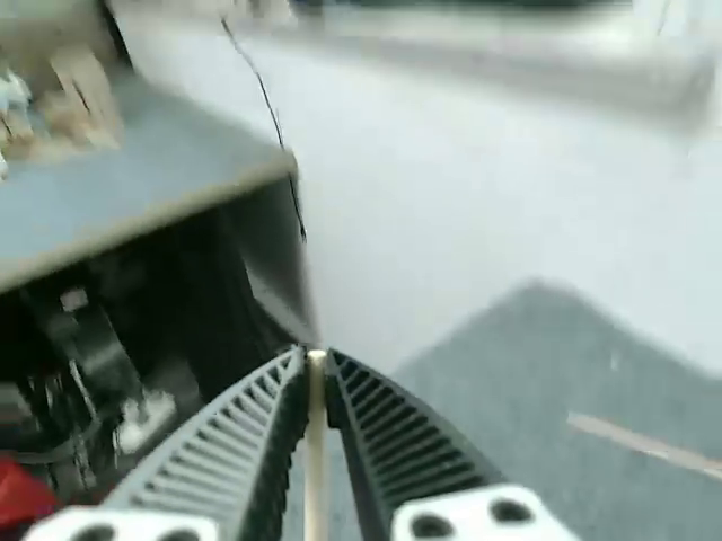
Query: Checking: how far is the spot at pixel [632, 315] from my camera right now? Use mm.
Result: 533 mm.
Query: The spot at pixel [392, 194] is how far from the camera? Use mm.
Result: 769 mm.
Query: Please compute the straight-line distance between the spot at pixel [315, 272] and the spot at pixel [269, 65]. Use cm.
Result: 44.3 cm.
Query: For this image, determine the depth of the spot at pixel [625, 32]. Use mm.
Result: 420 mm.
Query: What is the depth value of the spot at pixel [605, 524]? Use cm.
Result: 38.9 cm.
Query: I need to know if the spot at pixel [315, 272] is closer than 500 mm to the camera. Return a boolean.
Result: False
